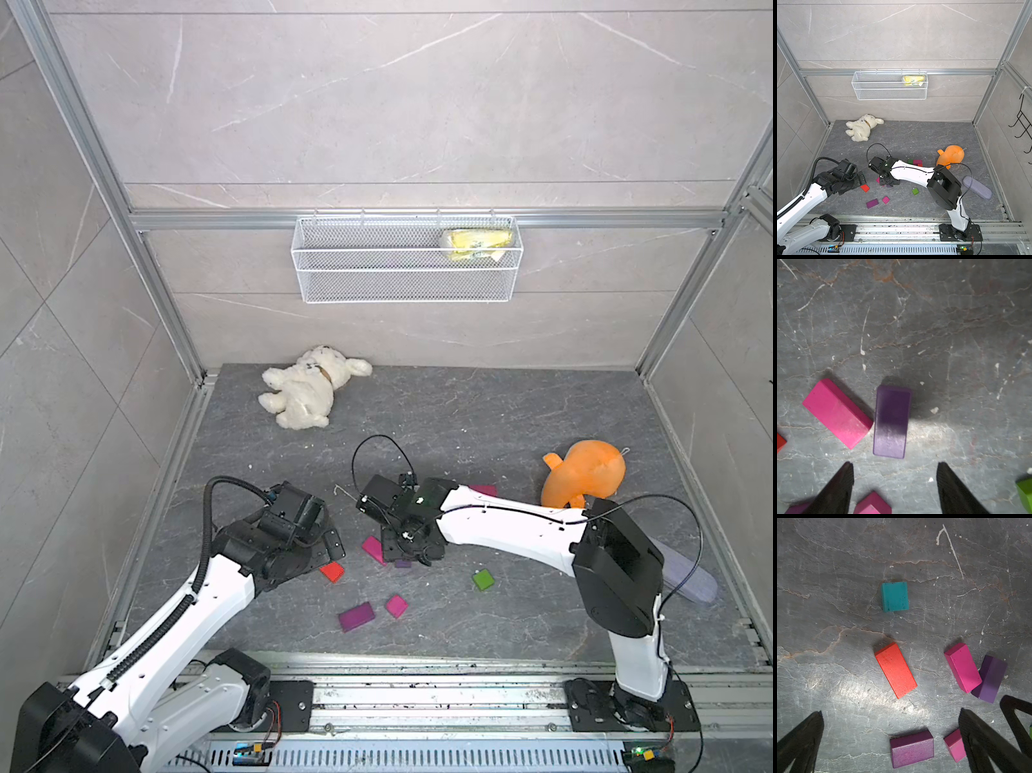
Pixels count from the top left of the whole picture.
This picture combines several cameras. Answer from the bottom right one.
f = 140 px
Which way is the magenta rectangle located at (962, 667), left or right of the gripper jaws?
right
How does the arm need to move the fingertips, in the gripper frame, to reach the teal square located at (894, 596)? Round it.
right by 0 inches, up by 2 inches, forward by 4 inches
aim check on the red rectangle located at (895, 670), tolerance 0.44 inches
no
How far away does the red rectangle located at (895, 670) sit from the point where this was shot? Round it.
about 7 inches
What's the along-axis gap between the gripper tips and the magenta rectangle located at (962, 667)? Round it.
about 4 inches
